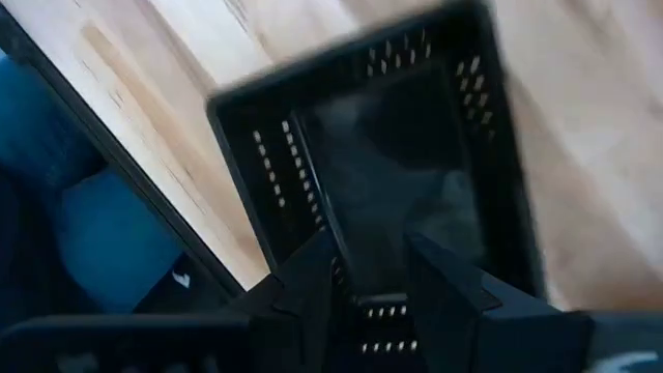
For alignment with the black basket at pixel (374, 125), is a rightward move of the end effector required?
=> yes
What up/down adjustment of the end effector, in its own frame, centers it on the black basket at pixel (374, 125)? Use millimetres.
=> 21 mm up
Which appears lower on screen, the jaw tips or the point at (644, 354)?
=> the point at (644, 354)
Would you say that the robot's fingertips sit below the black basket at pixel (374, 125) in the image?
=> yes
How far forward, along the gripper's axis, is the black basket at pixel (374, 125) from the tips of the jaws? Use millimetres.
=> 97 mm
